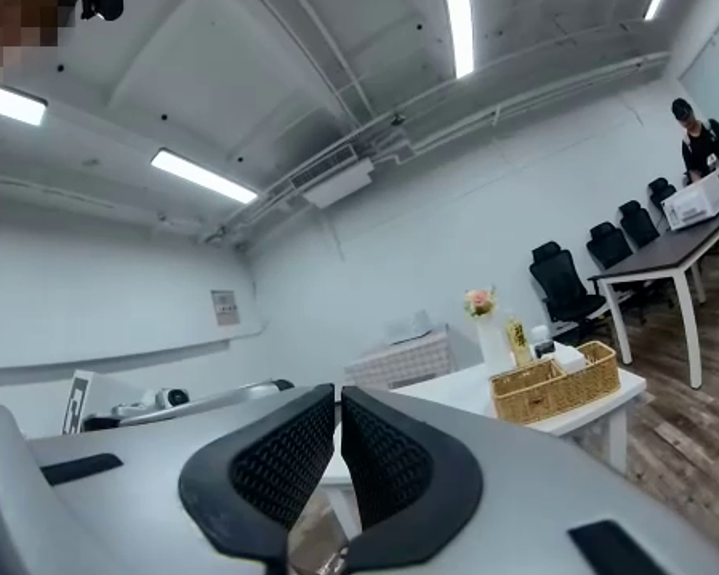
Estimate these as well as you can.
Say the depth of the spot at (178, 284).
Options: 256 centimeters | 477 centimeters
256 centimeters
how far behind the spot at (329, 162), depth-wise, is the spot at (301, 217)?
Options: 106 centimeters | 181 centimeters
106 centimeters
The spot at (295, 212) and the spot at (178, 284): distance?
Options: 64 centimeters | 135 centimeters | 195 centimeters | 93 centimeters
195 centimeters
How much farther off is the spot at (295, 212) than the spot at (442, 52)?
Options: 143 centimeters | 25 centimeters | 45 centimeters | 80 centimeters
143 centimeters
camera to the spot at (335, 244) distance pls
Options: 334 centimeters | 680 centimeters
334 centimeters
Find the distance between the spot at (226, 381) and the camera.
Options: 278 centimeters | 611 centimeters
278 centimeters
